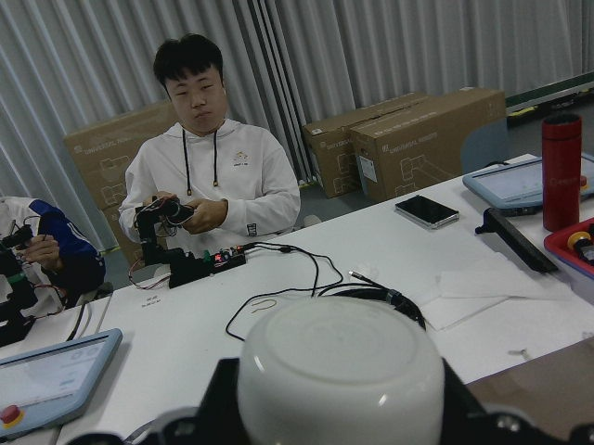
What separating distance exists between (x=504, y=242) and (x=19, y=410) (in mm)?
937

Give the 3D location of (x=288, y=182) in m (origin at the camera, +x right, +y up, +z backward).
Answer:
(-0.036, 0.137, -1.462)

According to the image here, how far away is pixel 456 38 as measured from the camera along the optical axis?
10.864 ft

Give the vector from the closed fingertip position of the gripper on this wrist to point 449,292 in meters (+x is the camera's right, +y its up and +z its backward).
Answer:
(0.258, -0.068, -0.614)

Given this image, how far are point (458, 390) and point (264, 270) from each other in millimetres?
906

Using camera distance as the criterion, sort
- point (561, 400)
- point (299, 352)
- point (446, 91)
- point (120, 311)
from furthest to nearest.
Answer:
point (446, 91), point (120, 311), point (561, 400), point (299, 352)

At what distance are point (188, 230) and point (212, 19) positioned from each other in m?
2.223

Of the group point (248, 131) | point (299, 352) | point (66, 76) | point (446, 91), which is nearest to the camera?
point (299, 352)

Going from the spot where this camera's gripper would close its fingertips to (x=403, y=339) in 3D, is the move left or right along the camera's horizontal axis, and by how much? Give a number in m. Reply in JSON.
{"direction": "right", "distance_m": 0.017}

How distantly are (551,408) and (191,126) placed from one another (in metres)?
1.222

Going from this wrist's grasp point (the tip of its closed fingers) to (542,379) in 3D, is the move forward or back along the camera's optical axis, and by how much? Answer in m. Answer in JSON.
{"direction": "forward", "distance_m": 0.331}

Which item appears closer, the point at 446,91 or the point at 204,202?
the point at 204,202

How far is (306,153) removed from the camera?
3397 millimetres

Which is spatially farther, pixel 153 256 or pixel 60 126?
pixel 60 126

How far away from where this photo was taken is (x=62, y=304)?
1166mm

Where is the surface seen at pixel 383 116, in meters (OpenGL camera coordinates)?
(0.581, 0.729, -2.958)

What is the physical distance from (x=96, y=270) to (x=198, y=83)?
70.3 centimetres

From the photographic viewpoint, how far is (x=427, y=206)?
3.497 feet

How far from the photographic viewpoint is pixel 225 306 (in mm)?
929

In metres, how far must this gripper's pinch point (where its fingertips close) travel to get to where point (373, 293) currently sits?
0.667

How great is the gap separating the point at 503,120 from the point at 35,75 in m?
3.068

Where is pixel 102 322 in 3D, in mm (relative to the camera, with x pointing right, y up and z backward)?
(-456, -232, -1003)

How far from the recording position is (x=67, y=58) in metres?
2.836

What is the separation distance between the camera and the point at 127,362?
0.842 m

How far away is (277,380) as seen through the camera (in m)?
0.106

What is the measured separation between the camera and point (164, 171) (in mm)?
1412

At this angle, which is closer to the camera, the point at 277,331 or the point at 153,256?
the point at 277,331
